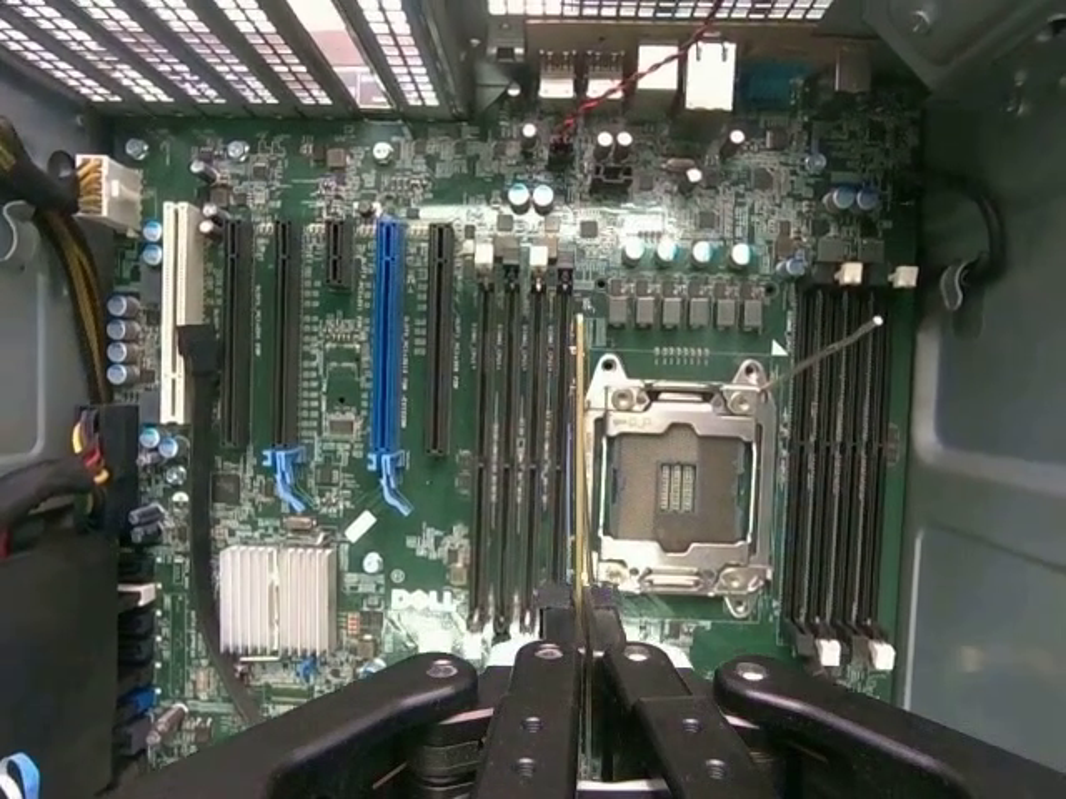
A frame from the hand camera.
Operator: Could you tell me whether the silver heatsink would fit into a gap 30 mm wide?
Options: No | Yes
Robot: No
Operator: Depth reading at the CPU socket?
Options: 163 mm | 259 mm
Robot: 259 mm
